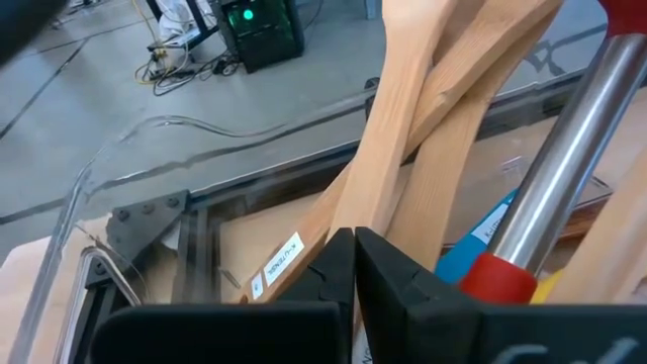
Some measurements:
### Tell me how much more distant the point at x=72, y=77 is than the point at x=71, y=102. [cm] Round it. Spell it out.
Forty-five centimetres.

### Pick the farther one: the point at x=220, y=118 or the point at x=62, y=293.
The point at x=220, y=118.

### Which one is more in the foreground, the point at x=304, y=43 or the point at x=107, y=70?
The point at x=304, y=43.

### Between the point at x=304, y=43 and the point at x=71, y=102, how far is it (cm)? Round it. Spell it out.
Two hundred twenty centimetres.

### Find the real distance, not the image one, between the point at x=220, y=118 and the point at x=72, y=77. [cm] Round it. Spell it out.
Two hundred forty-five centimetres.

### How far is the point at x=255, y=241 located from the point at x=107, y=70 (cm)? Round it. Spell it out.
Three hundred ninety-five centimetres.

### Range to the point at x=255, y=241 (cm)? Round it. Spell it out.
Twenty-one centimetres.

